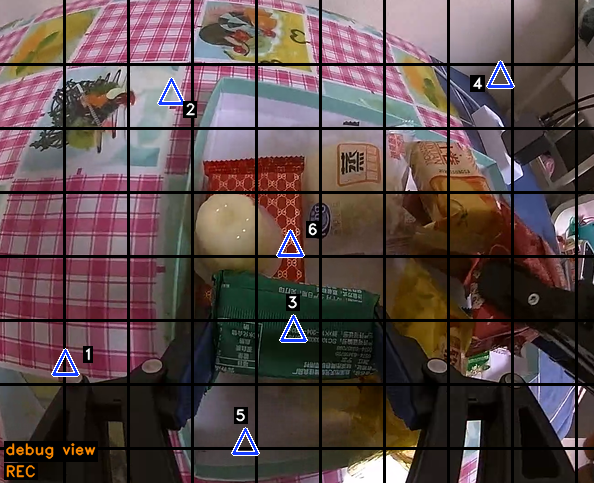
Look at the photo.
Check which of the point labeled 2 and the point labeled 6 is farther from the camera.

the point labeled 2

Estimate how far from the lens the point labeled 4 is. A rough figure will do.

39 centimeters

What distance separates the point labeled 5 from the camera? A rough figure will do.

12 centimeters

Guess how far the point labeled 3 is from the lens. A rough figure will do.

11 centimeters

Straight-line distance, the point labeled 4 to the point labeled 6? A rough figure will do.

60 centimeters

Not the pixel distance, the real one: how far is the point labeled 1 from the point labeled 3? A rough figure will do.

13 centimeters

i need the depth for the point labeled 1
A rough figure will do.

10 centimeters

